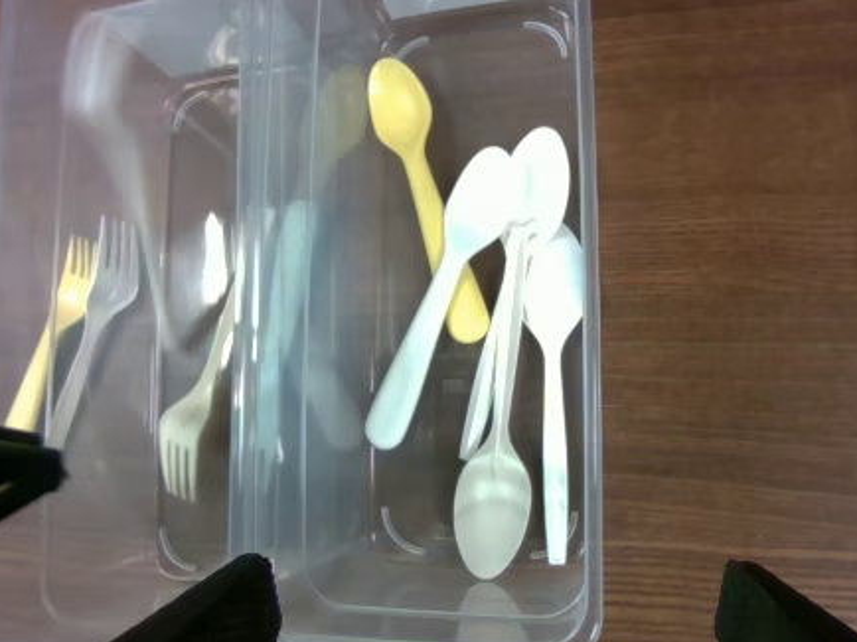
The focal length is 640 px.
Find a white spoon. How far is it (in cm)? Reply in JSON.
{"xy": [486, 190], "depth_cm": 31.3}
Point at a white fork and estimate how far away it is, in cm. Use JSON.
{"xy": [113, 295], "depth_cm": 38.1}
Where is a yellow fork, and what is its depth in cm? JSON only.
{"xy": [81, 249], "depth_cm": 39.1}
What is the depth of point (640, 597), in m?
0.298
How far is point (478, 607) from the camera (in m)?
0.301
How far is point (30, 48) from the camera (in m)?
0.307
